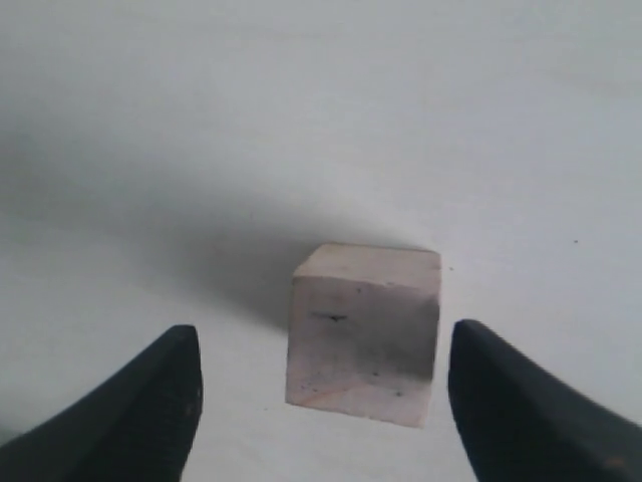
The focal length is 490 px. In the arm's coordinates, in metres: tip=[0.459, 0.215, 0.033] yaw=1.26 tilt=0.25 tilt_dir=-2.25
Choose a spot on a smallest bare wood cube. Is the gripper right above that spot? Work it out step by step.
Smallest bare wood cube: pixel (364, 315)
Spot straight below the gripper: (333, 343)
Error right in the picture ~ 0.008 m
Error up in the picture ~ 0.008 m
Picture right, in the arm's axes = (cos(yaw), sin(yaw)) = (cos(1.26), sin(1.26)) = (0.306, 0.952)
Picture up, in the arm's axes = (-sin(yaw), cos(yaw)) = (-0.952, 0.306)
Move = error right * picture right + error up * picture up = 0.008 * (0.306, 0.952) + 0.008 * (-0.952, 0.306) = (-0.005, 0.010) m
Goal = tip + move = (0.459, 0.215) + (-0.005, 0.010) = (0.454, 0.225) m
Distance to move = sqrt((-0.005)**2 + 0.010**2) = 0.011 m
Lined up (within 0.02 m)? 0.011 < 0.02, so yes
